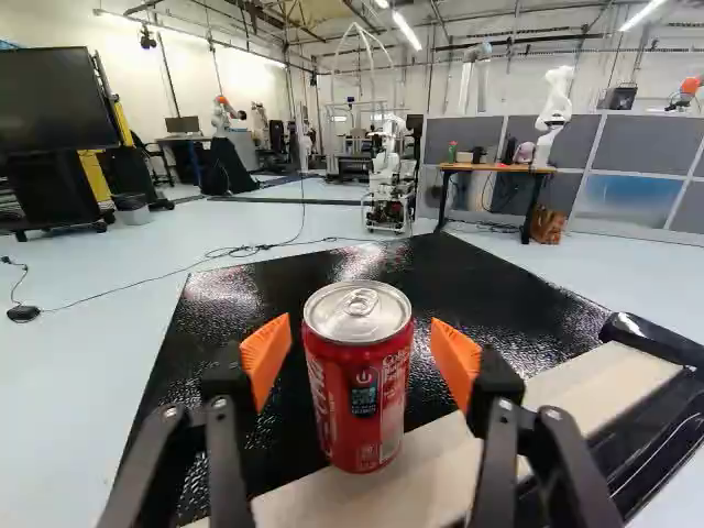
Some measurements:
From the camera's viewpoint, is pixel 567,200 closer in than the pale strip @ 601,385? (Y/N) N.
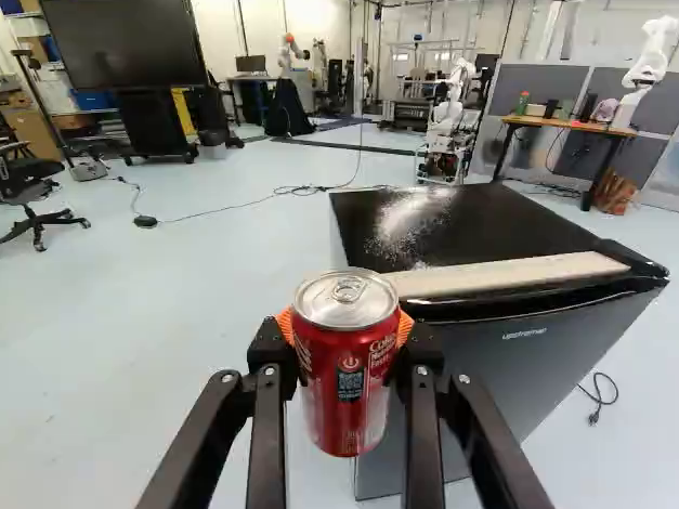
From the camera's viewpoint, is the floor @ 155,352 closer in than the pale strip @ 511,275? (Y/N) N.
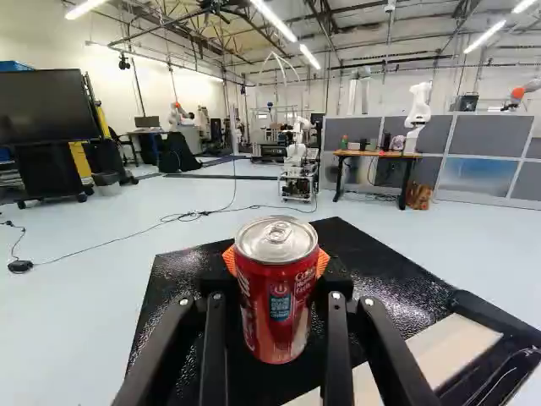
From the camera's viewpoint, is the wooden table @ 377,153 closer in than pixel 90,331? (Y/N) N.
